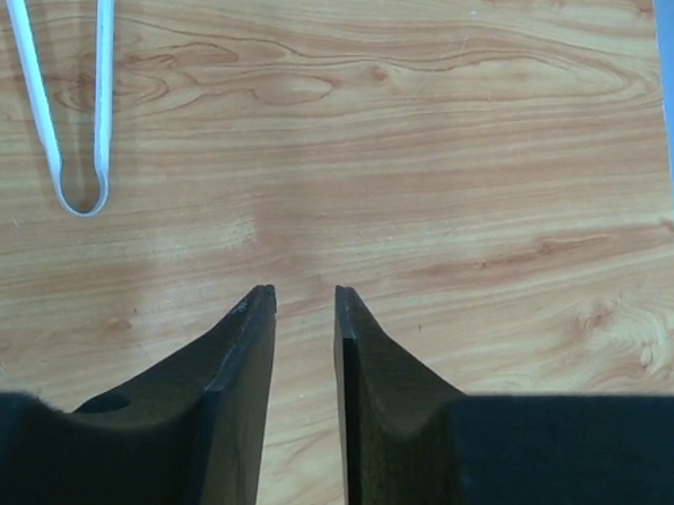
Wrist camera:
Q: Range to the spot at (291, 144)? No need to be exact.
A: 0.28 metres or so.
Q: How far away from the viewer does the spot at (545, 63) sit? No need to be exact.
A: It's 0.37 metres away.
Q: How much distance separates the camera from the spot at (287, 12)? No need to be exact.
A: Approximately 0.28 metres.
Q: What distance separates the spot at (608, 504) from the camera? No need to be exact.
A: The spot at (608, 504) sits about 0.03 metres away.
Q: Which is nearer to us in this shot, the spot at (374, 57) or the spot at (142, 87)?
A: The spot at (142, 87), it seems.
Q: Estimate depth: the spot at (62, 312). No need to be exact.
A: Depth: 0.23 metres.
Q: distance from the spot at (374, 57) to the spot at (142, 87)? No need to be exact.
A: Just about 0.13 metres.
